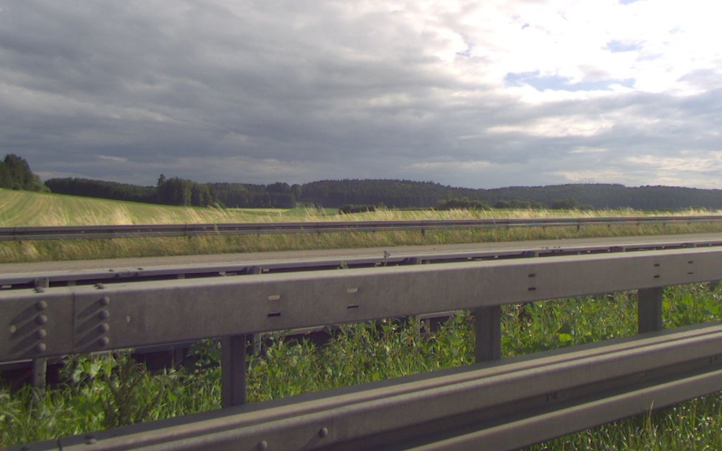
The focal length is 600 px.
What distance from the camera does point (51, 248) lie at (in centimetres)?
1383

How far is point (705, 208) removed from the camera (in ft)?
104

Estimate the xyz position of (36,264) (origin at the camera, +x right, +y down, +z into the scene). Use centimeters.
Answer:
(-649, 75, 1171)

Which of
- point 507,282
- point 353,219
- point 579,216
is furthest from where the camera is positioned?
point 579,216

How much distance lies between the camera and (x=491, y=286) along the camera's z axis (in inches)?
410

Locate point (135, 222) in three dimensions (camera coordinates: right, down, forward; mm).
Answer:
(-5733, -82, 14932)

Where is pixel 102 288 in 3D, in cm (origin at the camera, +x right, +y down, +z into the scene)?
(-416, 97, 950)

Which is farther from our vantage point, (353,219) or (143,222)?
(353,219)

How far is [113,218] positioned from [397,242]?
323 inches

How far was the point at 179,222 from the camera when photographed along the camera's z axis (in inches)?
612

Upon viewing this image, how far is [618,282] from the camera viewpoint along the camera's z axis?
3267 millimetres

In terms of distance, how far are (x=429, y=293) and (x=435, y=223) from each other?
1067 cm

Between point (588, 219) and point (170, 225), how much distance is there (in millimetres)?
17200

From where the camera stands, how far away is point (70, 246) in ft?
45.8

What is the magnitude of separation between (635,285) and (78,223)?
13.7 m

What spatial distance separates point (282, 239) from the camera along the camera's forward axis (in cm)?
1728

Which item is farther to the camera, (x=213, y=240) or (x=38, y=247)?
(x=213, y=240)

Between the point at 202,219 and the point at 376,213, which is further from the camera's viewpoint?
the point at 376,213

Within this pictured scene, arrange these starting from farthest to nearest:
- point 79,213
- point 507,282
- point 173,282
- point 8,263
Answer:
point 79,213 > point 8,263 > point 507,282 > point 173,282

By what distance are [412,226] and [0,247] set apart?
39.7 ft

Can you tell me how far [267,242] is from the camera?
655 inches

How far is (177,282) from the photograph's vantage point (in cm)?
1033

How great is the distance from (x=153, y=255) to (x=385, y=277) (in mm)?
10057
